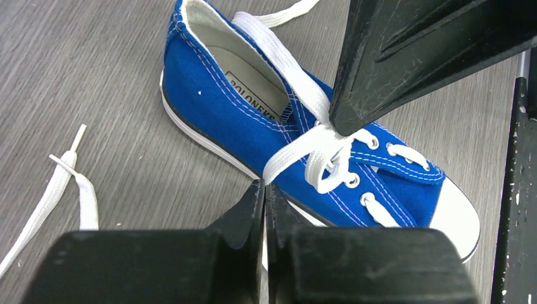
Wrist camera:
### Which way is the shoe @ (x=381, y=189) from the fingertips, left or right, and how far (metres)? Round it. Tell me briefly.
0.07m right.

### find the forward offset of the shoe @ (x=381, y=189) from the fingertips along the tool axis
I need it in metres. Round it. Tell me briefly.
0.01m.

